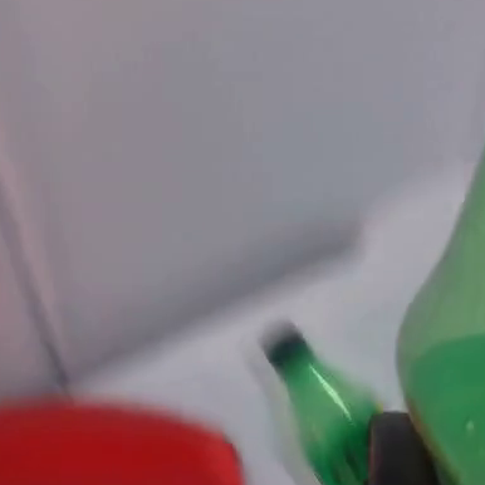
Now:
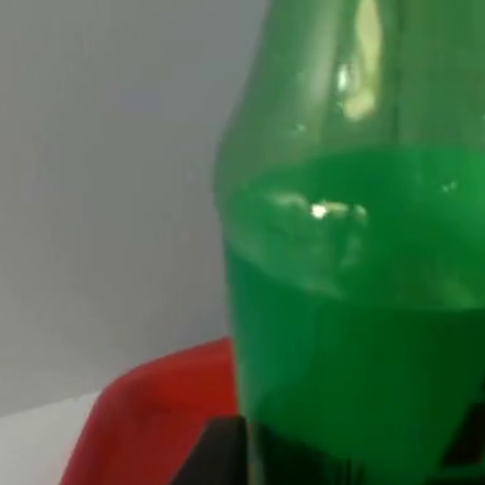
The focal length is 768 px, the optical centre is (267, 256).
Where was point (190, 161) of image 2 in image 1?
out of view
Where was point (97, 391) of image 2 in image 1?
out of view
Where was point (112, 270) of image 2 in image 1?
out of view
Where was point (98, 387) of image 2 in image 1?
out of view
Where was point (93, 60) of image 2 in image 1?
out of view
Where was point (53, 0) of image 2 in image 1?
out of view
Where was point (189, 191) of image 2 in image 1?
out of view
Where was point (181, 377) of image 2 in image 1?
out of view
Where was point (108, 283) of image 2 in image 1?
out of view
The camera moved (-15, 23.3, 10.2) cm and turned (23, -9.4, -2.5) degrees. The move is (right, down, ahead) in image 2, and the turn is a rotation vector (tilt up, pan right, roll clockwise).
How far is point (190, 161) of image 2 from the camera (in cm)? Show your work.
Match in image 1: out of view, so can't triangulate
Estimated depth ≈ 30.6 cm
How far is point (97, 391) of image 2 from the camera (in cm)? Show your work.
Match in image 1: out of view, so can't triangulate
Estimated depth ≈ 33.9 cm
